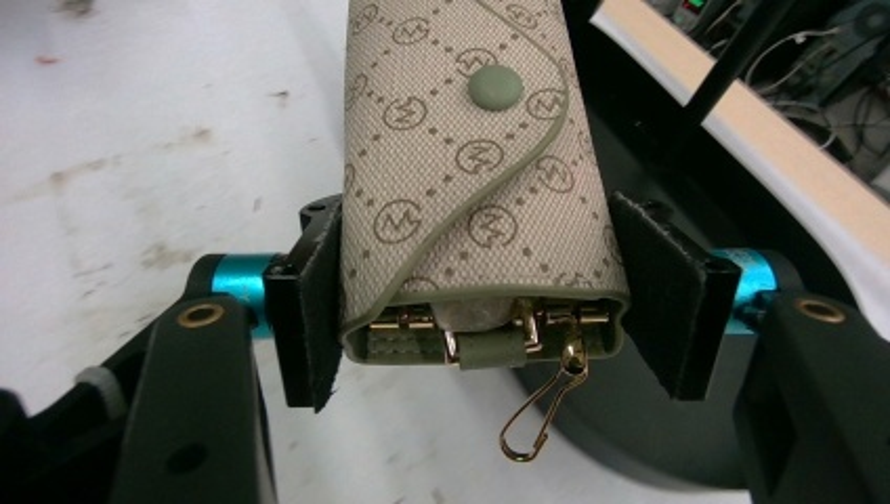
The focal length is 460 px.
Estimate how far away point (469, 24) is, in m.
0.10
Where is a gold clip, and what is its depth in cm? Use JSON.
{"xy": [574, 362], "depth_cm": 9.0}
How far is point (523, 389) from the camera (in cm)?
19.1
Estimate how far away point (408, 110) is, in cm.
9.4
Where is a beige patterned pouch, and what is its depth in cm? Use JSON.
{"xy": [479, 259], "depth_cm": 8.5}
